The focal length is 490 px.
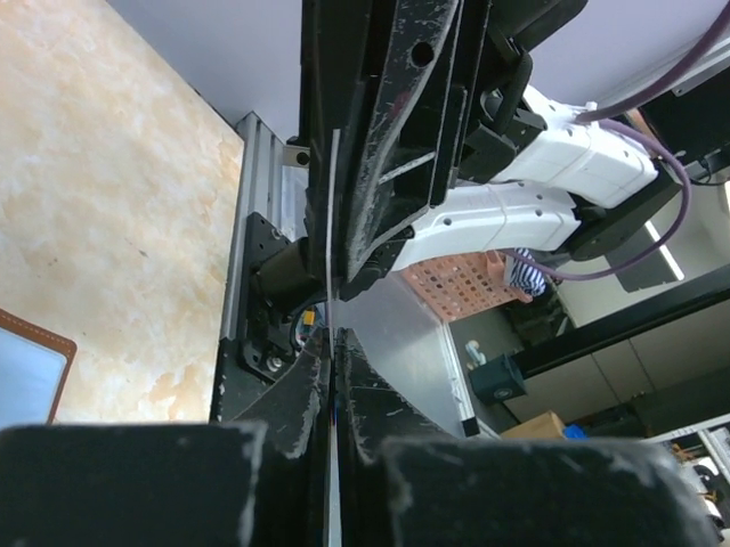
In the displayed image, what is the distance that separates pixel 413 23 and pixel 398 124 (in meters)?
0.04

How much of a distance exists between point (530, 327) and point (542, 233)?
394.8 centimetres

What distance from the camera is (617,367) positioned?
376.0 centimetres

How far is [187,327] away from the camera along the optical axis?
1.222ft

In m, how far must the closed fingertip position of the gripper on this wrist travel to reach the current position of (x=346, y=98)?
0.08

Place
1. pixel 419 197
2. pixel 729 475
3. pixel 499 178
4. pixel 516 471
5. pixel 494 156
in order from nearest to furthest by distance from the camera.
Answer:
1. pixel 516 471
2. pixel 419 197
3. pixel 494 156
4. pixel 499 178
5. pixel 729 475

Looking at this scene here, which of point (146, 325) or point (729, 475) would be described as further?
point (729, 475)

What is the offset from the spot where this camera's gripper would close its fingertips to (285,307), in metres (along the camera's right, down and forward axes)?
(-0.065, 0.012, 0.310)

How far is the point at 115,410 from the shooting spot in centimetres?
28.5

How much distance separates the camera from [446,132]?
20.3 centimetres

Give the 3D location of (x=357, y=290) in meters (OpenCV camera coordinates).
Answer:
(-0.007, 0.014, 0.426)

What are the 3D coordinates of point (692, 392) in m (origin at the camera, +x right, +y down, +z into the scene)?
(2.360, 0.860, 3.676)

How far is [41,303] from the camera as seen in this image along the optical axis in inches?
10.76

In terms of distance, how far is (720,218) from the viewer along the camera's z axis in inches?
135.40

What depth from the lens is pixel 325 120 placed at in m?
0.17

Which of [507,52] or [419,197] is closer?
[419,197]

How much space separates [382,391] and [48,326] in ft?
0.84

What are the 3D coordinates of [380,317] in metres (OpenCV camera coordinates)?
(0.022, 0.065, 0.737)

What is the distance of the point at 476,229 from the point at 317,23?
30.0cm

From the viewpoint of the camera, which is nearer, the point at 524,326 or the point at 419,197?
the point at 419,197

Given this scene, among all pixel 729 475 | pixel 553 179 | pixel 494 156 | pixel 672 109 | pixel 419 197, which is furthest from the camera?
pixel 729 475

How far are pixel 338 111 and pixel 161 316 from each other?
25.0 centimetres

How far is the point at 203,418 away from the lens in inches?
13.53

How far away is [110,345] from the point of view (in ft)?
0.99

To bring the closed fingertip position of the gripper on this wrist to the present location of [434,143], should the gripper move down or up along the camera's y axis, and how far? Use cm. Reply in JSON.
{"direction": "up", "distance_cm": 7.2}

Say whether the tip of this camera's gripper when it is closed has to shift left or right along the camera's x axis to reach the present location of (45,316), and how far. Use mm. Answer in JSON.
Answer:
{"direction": "left", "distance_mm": 175}

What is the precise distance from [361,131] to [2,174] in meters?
0.26
